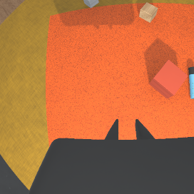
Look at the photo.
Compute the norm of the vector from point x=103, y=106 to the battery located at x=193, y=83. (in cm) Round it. 19 cm
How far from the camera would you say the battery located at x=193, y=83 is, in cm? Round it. 27 cm
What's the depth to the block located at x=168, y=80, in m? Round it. 0.25 m
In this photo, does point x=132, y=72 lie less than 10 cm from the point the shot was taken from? no
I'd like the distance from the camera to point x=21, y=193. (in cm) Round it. 41 cm
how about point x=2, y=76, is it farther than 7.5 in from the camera yes
